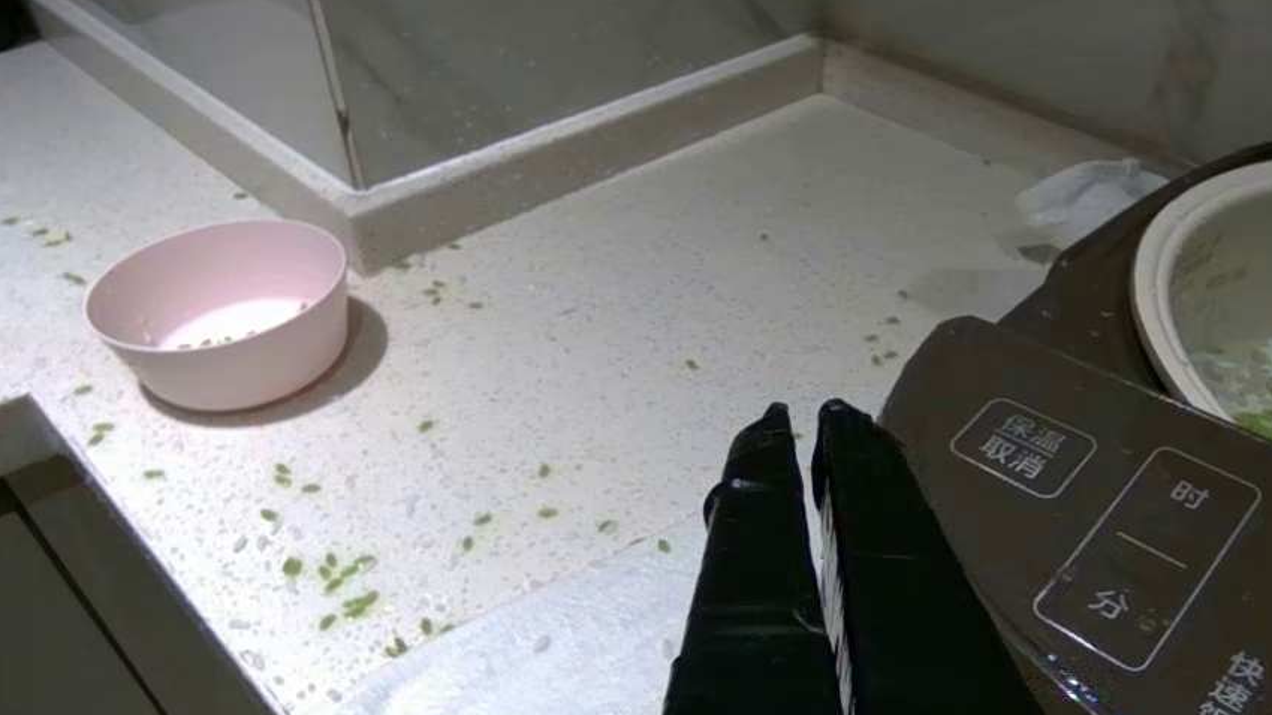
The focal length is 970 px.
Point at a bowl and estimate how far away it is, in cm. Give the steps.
Location: (217, 308)
Edge pixels: (87, 315), (346, 315)
Apparent size = 346 − 87 = 259 px
Physical size ≈ 12.2 cm
Distance = focal length × physical size / apparent size = 970 × 12.2 / 259 = 45.7 cm
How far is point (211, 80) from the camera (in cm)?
60.4
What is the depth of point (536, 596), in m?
0.347
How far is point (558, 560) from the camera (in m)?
0.373
